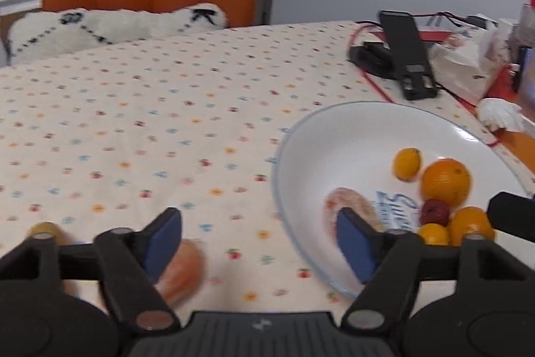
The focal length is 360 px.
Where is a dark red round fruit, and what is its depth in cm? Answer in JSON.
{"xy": [435, 210], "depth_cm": 22.9}
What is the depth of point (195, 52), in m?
0.43
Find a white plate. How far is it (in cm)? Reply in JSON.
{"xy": [346, 145], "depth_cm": 28.8}
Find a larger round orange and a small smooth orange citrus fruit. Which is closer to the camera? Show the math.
Larger round orange: at (446, 180), depth: about 23.9 cm
Small smooth orange citrus fruit: at (405, 167), depth: about 27.1 cm
Comparison: 23.9 < 27.1
Closer to the camera: larger round orange
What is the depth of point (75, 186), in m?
0.25
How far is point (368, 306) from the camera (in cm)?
6.3
